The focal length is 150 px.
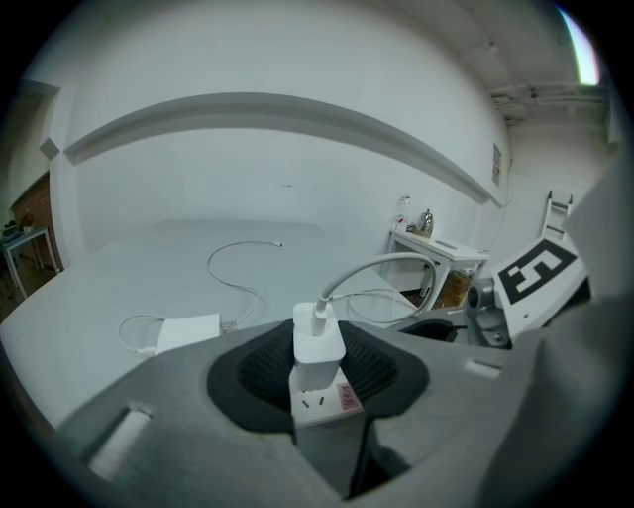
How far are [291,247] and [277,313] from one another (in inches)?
12.17

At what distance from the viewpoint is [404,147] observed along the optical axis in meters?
0.962

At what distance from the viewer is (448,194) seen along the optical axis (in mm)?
1203

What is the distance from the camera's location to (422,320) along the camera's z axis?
0.125m

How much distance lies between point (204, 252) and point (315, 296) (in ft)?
1.205

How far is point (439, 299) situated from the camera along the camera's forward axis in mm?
1550

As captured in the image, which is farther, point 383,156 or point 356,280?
point 383,156

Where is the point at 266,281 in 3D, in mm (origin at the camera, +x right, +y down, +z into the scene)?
(-108, 66, 310)

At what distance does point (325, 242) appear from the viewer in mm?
620

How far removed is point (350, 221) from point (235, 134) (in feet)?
3.226

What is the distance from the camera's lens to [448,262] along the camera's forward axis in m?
0.690

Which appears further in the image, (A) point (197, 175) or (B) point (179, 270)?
(A) point (197, 175)

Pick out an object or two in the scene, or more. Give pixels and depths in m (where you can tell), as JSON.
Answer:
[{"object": "white charger", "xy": [318, 341], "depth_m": 0.089}, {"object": "white power strip", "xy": [322, 403]}]

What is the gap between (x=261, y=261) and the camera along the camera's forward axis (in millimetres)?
393

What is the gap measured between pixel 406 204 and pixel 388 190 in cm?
18.7

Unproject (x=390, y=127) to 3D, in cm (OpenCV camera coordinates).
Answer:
(49.0, -82.1, 77.2)

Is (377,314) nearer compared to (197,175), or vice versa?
(377,314)

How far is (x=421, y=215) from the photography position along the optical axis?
1.117 metres
